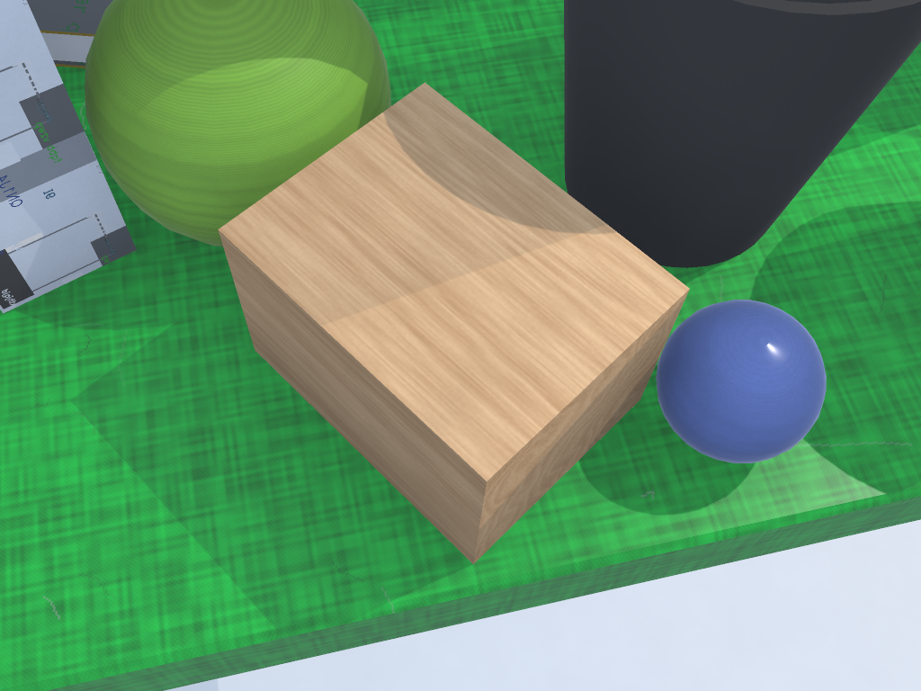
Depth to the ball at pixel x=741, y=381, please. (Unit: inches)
8.7 in.
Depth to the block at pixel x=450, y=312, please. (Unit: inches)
8.1 in.
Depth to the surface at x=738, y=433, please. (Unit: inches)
8.8 in.
